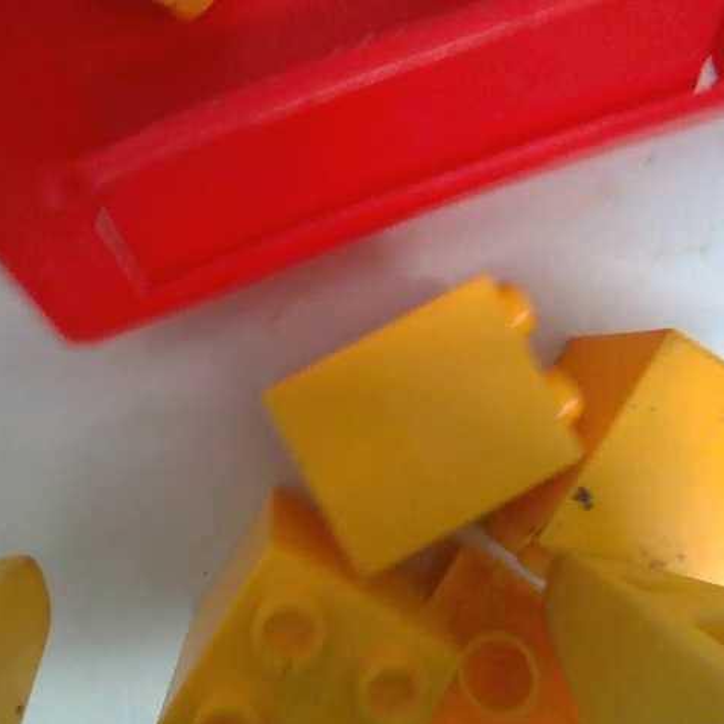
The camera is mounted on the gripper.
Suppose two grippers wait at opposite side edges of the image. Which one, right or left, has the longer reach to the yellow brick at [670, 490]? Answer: left
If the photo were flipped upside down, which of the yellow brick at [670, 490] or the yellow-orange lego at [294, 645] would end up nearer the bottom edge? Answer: the yellow brick
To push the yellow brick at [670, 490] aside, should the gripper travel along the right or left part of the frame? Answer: right
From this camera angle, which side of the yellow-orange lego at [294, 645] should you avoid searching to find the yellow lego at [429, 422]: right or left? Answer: left
